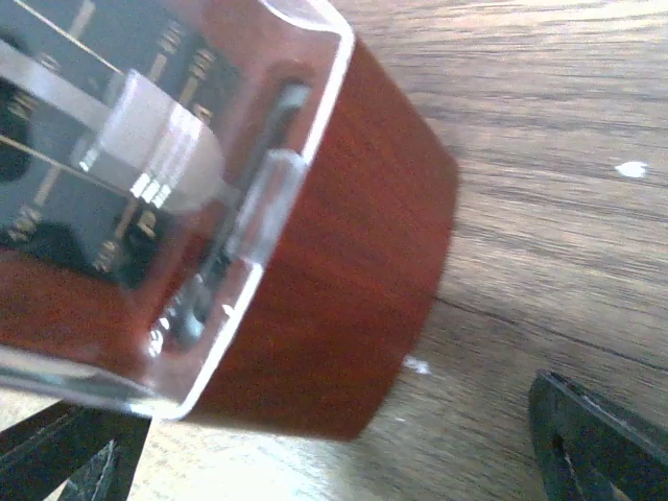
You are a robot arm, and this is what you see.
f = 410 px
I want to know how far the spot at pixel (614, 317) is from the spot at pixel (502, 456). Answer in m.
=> roughly 0.044 m
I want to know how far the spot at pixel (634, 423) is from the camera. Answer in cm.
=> roughly 6.7 cm
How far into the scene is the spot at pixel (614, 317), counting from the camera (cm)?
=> roughly 9.9 cm
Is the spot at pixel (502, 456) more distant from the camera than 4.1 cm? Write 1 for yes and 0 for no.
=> 1
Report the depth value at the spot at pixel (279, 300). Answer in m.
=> roughly 0.077 m
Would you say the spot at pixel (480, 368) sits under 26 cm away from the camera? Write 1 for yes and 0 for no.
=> 1
